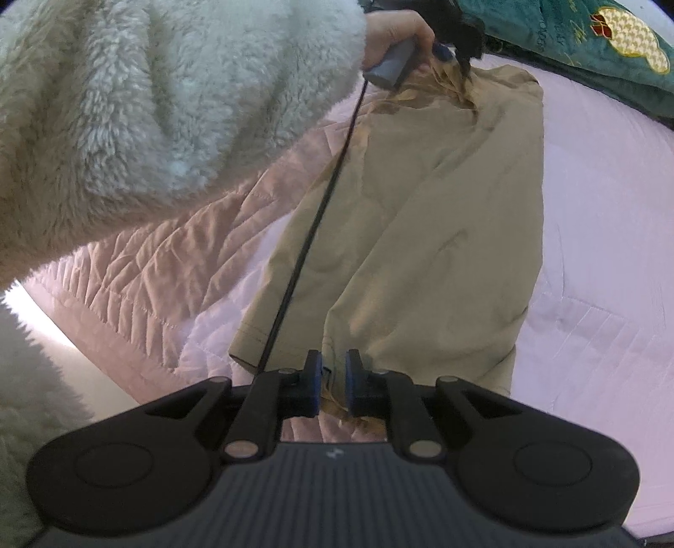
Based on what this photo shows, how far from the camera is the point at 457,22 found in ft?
0.695

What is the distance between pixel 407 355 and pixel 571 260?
15.0cm

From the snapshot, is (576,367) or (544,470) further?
(576,367)

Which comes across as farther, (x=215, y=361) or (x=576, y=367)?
(x=215, y=361)

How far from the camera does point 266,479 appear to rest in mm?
46

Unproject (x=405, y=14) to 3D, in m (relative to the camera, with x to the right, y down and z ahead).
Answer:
(0.061, -0.229, 0.197)

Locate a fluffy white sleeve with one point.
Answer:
(147, 105)

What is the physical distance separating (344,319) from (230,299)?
0.096m

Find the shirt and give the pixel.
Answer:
(442, 219)

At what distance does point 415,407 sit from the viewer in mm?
71

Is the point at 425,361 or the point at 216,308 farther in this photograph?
the point at 216,308

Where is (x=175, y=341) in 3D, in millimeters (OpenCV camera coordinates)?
(-119, 47, 212)

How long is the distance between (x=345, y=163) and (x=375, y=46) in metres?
0.111

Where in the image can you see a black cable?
[311,235]

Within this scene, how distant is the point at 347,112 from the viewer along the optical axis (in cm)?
32.0

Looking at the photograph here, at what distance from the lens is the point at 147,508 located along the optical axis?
0.034 metres

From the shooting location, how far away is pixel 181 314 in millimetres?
219

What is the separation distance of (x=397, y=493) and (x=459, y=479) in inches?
0.47

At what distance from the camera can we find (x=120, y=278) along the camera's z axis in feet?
0.772

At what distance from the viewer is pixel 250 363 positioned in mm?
198
